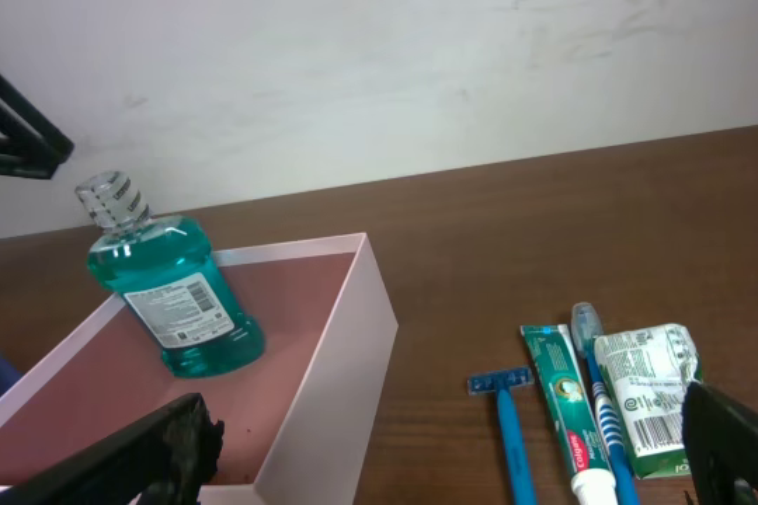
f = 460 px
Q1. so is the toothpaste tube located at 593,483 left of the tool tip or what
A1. No

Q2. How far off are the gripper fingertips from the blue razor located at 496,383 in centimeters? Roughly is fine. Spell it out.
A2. Twenty-one centimetres

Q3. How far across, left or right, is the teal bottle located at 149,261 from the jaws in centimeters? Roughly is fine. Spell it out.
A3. Eighteen centimetres left

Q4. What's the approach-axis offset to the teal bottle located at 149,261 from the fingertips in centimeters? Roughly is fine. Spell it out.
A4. Nineteen centimetres

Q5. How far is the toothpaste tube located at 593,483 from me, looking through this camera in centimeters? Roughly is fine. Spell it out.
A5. Twenty-two centimetres

